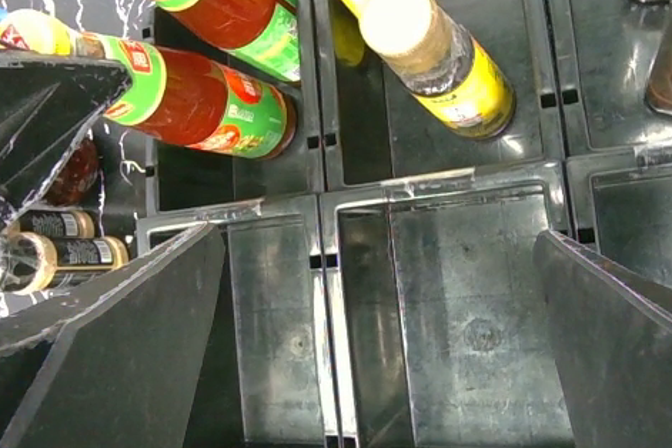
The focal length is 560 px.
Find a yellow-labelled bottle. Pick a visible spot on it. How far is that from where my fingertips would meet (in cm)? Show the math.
Where the fingertips would meet: at (371, 246), depth ≈ 14.9 cm
Yellow-labelled bottle: at (431, 52), depth ≈ 21.2 cm
Ahead = object depth - fingertip depth = 21.2 - 14.9 = 6.3 cm
Right of the fingertips ≈ 2.2 cm
Down from the fingertips ≈ -6.5 cm
Distance = √(ahead² + right² + down²) = √(6.3² + 2.2² + (-6.5)²) = 9.3 cm
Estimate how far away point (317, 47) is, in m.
0.304
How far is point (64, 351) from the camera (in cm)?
8.0
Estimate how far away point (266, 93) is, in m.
0.352
